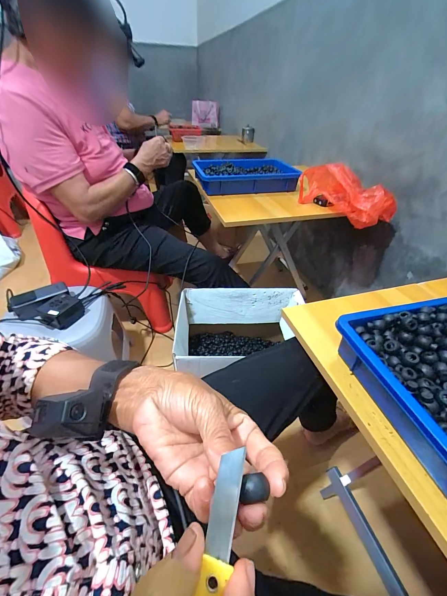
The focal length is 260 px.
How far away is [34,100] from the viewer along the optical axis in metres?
0.617

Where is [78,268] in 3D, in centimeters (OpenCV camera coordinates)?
(-48.8, -9.8, 86.3)

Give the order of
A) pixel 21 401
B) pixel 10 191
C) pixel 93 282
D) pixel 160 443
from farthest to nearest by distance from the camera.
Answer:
pixel 10 191 → pixel 93 282 → pixel 21 401 → pixel 160 443

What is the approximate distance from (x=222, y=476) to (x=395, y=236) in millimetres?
1057

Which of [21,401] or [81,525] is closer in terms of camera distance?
[81,525]

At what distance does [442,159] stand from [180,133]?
1.432m

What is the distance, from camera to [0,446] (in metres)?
0.211

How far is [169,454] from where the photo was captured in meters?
0.184

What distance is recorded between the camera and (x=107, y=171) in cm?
77.2

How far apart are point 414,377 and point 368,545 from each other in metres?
0.524

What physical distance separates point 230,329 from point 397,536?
0.687 meters

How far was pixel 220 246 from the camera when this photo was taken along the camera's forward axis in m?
1.593

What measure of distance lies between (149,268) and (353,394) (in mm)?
690

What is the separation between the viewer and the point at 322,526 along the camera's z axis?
0.613 m

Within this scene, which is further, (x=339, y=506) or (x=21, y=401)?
(x=339, y=506)

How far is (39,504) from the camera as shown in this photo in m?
0.206

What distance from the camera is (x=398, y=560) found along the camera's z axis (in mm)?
574

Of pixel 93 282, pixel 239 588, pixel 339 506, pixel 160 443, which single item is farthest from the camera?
pixel 93 282

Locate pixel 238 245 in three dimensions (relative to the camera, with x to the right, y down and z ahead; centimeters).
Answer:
(9.1, -31.8, 156.4)

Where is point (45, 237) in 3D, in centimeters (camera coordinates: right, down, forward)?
(-56.1, -19.0, 80.8)

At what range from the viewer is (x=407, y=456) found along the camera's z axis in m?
0.266

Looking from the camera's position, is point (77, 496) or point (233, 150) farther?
point (233, 150)

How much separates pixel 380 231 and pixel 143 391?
3.603ft
